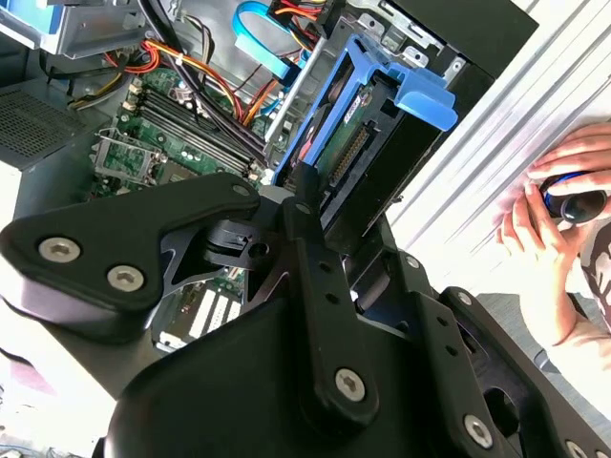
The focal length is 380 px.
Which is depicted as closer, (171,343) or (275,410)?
(275,410)

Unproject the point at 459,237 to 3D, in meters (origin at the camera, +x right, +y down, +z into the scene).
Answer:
(0.204, 0.014, 0.495)

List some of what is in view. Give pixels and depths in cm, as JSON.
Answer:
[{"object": "disk", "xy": [368, 135], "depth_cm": 12.6}]

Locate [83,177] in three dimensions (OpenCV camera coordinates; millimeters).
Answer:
(-255, -56, 432)

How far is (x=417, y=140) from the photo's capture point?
0.12 meters

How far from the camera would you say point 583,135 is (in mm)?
398

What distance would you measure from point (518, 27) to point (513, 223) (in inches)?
11.40

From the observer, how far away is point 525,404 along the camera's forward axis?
0.296ft

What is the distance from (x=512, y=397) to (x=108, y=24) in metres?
0.35

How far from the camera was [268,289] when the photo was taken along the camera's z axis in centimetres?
10.5

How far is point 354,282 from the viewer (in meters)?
0.14

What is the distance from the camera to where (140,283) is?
6.9 centimetres

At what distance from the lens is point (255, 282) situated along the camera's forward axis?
12.1cm

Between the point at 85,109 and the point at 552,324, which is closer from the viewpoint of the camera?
the point at 85,109

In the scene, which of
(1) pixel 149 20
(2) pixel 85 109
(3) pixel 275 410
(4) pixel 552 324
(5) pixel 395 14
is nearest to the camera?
(3) pixel 275 410

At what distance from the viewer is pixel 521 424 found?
0.09 meters

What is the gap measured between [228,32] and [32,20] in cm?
19.0

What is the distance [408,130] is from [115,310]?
0.10 m
